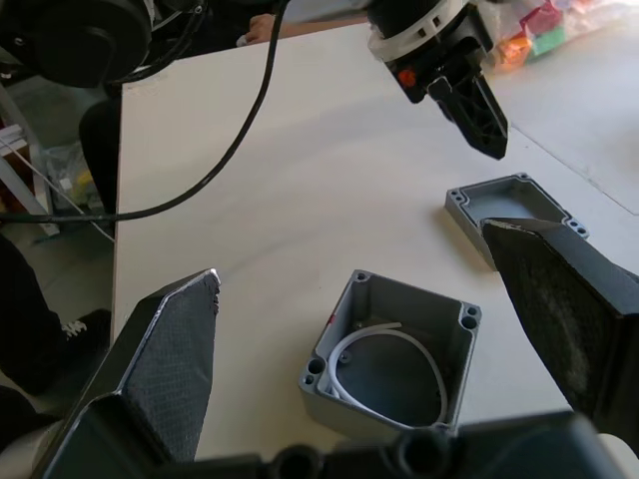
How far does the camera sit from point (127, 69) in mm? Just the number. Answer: 220
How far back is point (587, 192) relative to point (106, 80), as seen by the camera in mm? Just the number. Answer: 93
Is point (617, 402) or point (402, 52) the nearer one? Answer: point (617, 402)
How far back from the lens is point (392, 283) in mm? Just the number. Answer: 222
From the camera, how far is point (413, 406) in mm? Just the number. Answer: 207
